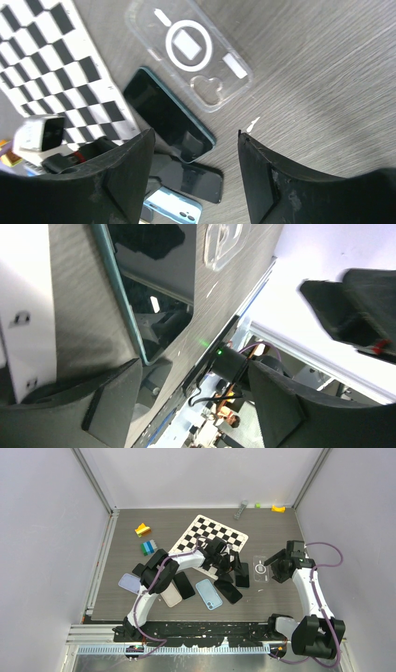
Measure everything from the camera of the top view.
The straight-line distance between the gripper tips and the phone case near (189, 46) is 5 in.
